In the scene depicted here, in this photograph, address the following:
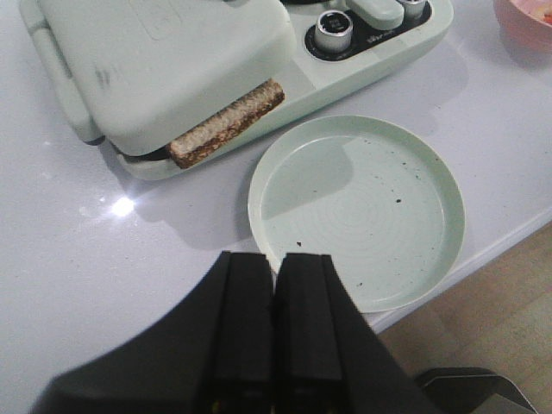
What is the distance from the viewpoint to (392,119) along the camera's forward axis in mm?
429

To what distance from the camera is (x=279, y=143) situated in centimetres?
39.1

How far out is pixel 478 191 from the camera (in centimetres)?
39.1

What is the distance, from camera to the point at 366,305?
1.100ft

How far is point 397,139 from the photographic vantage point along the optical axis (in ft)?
1.321

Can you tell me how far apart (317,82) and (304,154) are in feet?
0.224

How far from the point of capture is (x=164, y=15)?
328mm

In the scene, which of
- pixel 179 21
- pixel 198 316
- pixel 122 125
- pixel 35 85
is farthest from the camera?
pixel 35 85

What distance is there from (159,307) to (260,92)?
19.4 centimetres

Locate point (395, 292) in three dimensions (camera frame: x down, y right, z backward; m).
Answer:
(0.085, 0.096, -0.345)

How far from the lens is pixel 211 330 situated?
0.257 ft

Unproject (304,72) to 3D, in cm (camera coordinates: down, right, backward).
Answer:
(-10.3, 2.4, -38.0)

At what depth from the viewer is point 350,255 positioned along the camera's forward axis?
35.9 centimetres

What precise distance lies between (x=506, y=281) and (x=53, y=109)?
3.699ft

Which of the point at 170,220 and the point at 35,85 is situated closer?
the point at 170,220

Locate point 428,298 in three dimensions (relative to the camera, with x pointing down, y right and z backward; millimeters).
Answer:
(91, 125, -350)

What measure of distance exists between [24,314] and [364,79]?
0.355 m

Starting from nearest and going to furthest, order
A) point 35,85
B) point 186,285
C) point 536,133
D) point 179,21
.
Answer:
point 179,21 → point 186,285 → point 536,133 → point 35,85

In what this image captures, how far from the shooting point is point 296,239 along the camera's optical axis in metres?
0.366

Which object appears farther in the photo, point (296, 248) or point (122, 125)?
point (296, 248)

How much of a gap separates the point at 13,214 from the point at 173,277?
0.525ft

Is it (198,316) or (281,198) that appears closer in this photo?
(198,316)

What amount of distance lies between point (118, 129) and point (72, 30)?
11.0 cm
